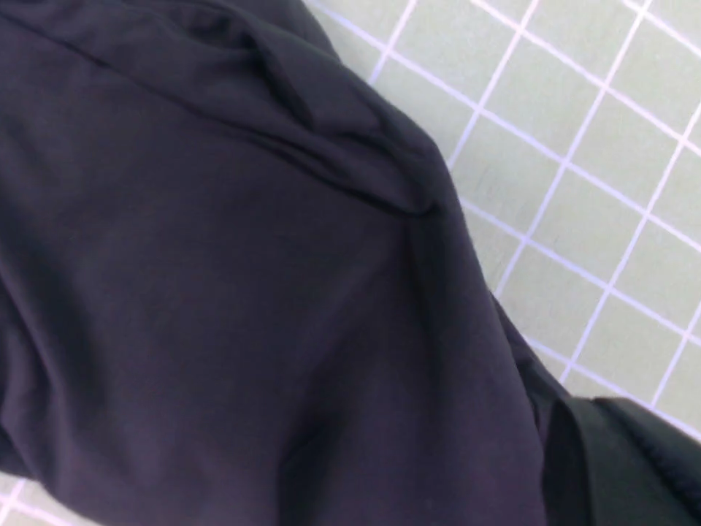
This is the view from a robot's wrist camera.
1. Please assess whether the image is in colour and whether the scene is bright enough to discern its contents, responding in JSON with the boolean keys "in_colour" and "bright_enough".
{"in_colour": true, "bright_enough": true}
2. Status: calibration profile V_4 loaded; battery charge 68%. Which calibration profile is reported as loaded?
Profile V_4.
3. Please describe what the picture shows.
The picture shows a rumpled piece of dark fabric lying on a pale greenish-grey surface with a grid of light lines, with part of a dark object at the lower right corner.
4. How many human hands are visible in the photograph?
There are no human hands visible in the photograph.
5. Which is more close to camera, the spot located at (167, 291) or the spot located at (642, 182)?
The spot located at (167, 291).
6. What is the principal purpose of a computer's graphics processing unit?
A graphics processing unit is principally designed to render images and perform many calculations in parallel.
